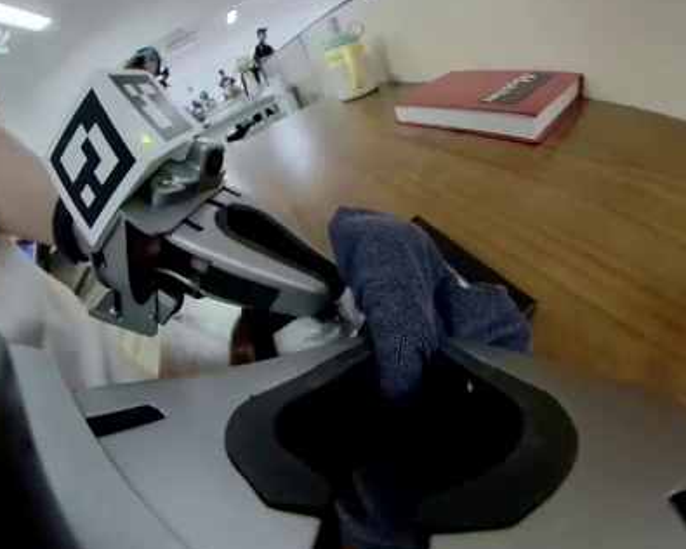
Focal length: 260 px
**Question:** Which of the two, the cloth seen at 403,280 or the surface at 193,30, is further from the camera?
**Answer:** the surface at 193,30

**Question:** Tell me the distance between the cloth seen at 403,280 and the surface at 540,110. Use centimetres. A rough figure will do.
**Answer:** 25 centimetres

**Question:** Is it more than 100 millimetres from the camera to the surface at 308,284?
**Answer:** yes

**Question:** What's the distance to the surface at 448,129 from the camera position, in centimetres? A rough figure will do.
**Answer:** 29 centimetres

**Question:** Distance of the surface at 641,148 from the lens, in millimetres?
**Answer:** 129 millimetres

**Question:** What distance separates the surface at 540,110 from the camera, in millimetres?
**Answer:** 177 millimetres

